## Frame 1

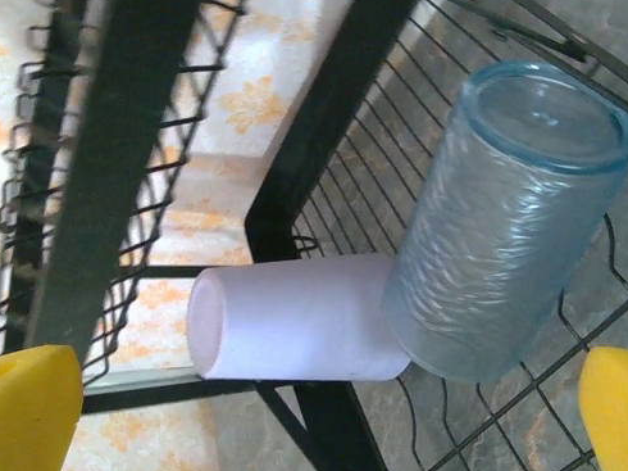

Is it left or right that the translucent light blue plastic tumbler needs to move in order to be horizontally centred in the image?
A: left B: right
A: left

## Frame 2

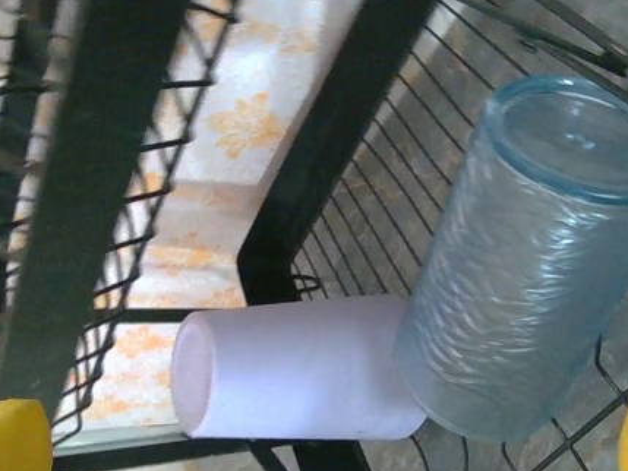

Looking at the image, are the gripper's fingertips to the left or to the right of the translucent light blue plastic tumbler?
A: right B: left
B: left

